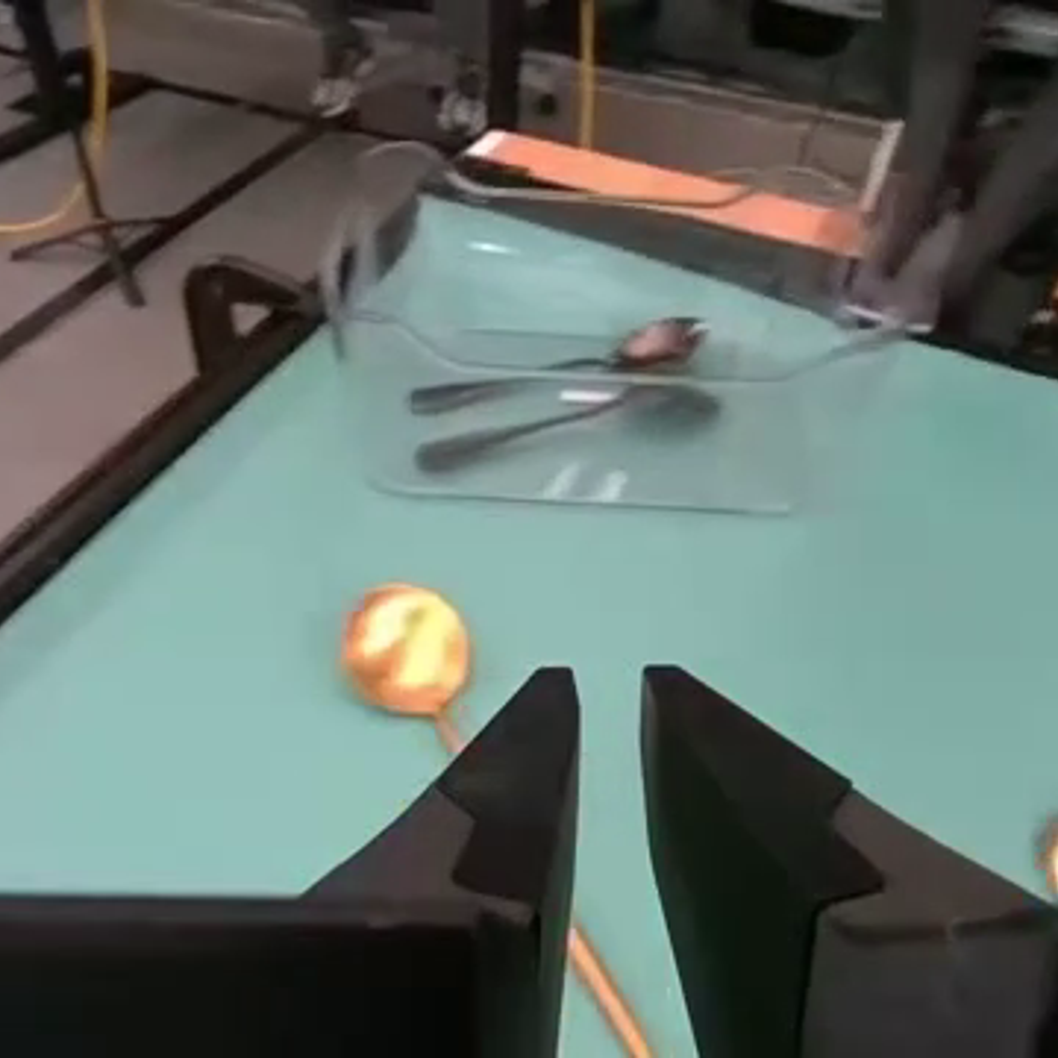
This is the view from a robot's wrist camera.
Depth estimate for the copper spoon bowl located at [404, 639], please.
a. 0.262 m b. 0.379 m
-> b
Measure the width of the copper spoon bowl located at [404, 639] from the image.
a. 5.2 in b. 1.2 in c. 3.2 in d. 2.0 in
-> d
